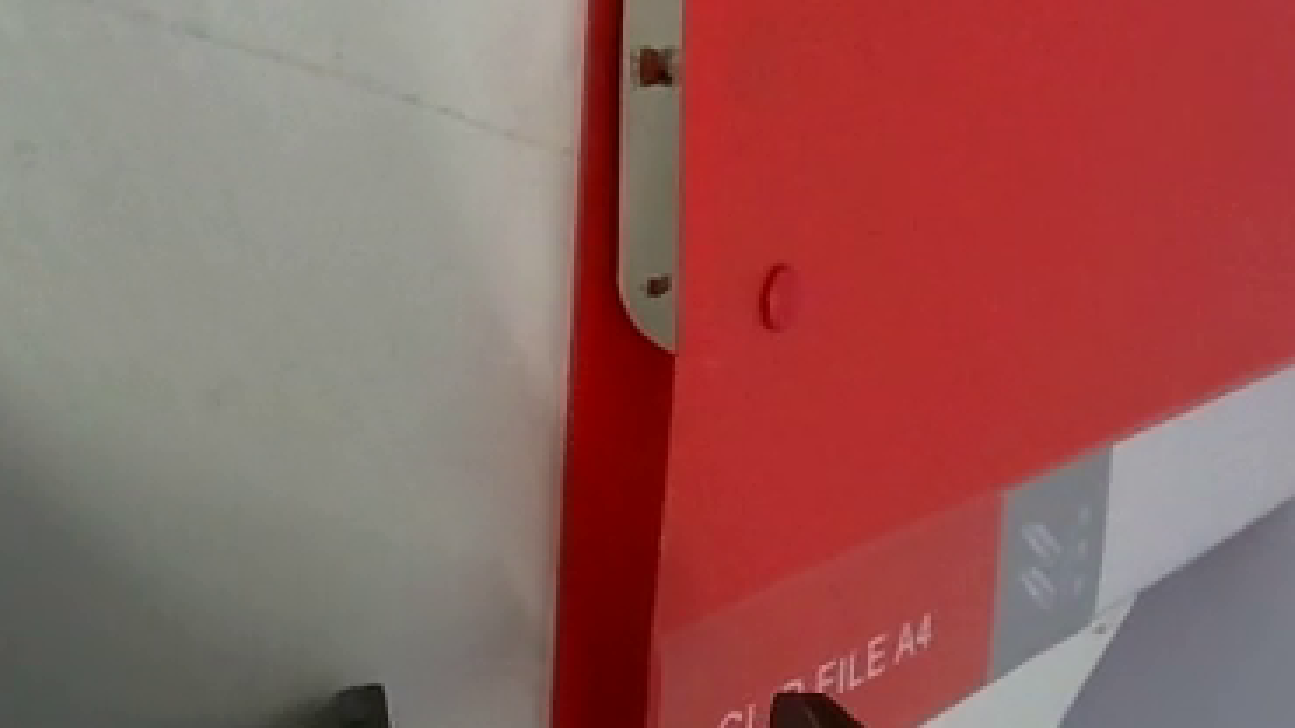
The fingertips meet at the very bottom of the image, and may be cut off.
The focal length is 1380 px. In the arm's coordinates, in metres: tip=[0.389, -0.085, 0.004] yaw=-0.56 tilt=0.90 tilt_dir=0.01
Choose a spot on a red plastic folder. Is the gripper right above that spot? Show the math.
Red plastic folder: at (1037, 78)
Spot straight below the gripper: (445, 660)
Offset right in the image ≈ 0.111 m
Offset up in the image ≈ 0.058 m
Image right, in the arm's axes = (cos(yaw), sin(yaw)) = (cos(-0.56), sin(-0.56)) = (0.847, -0.531)
Image up, in the arm's axes = (-sin(yaw), cos(yaw)) = (0.531, 0.847)
Move = offset right × image right + offset up × image up = 0.111 × (0.847, -0.531) + 0.058 × (0.531, 0.847) = (0.125, -0.010) m
Target = tip + move = (0.389, -0.085) + (0.125, -0.010) = (0.514, -0.095) m
Distance to move = √(0.125² + (-0.010)²) = 0.125 m
Lined up (within 0.02 m)? 0.125 ≥ 0.02, so no
